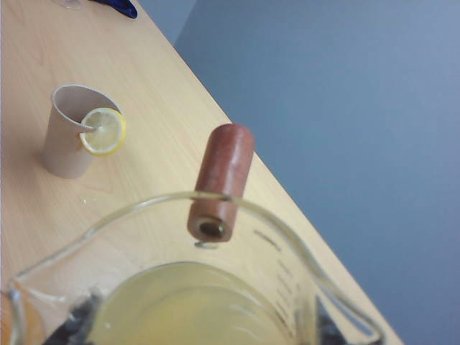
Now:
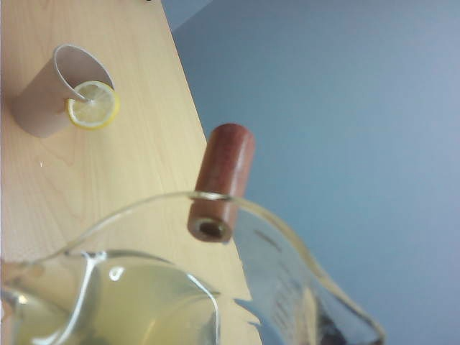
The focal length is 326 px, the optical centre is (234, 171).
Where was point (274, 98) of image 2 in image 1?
[293, 60]
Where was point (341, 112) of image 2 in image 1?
[367, 44]
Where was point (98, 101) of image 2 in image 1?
[105, 126]
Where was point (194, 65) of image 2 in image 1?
[207, 62]
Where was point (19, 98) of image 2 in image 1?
[44, 151]
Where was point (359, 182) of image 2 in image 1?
[414, 108]
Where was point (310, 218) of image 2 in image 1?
[375, 164]
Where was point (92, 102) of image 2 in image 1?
[100, 128]
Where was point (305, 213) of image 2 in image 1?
[367, 161]
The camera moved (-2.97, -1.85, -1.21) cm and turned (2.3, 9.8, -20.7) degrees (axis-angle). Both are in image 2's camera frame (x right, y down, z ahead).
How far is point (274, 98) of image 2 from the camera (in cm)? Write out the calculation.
In image 1: (293, 60)
Lens distortion: small
With the camera's turn undone = (293, 60) rotated by (-2.3, -9.8, 20.7) degrees = (269, 94)
Disparity in x = 269 − 274 = -5 px, too small to triangulate
Depth ≈ 191.7 cm
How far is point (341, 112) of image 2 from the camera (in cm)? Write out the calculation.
In image 1: (367, 44)
Lens distortion: small
With the camera's turn undone = (367, 44) rotated by (-2.3, -9.8, 20.7) degrees = (336, 107)
Disparity in x = 336 − 341 = -5 px, too small to triangulate
Depth ≈ 167.0 cm
